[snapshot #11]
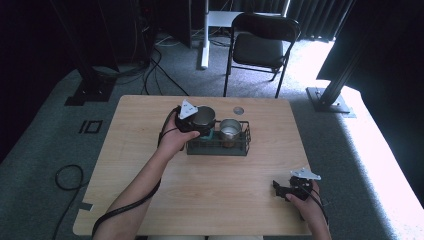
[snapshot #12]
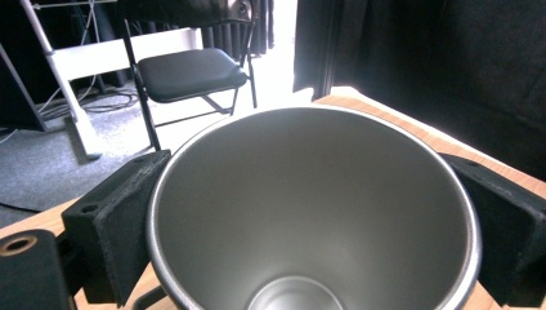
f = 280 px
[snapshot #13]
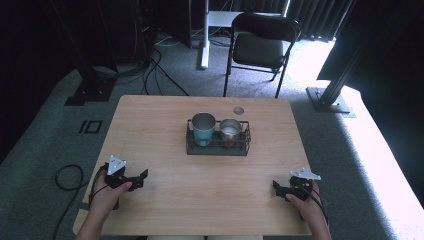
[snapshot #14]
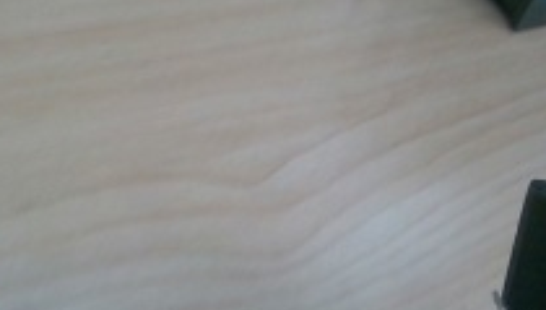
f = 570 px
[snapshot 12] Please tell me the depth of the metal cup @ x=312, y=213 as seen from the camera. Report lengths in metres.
~0.117 m
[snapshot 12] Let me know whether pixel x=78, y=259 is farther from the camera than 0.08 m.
no
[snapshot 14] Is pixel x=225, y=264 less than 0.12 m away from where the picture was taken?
no
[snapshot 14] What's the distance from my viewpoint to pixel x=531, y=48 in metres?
~0.241 m
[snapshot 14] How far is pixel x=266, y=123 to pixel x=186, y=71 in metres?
~0.036 m
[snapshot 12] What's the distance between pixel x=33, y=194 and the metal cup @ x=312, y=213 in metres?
~1.454 m
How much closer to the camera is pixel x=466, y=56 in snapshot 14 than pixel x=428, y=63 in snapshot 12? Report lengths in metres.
0.979 m
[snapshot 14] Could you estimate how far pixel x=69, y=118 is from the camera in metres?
~0.176 m
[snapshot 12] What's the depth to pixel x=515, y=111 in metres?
~1.000 m
